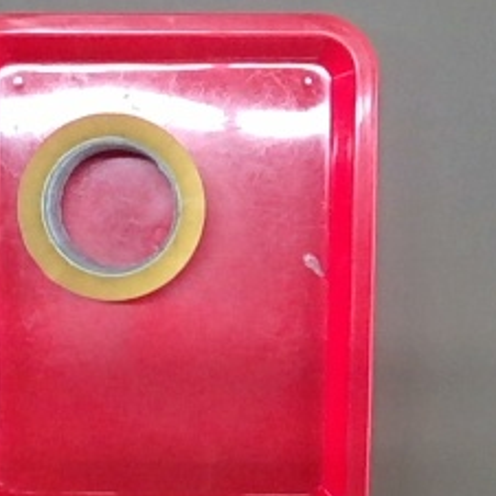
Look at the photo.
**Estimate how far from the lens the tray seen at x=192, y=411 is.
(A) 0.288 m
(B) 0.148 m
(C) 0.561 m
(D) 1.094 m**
(C) 0.561 m

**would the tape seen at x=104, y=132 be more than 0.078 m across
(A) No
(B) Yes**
(B) Yes

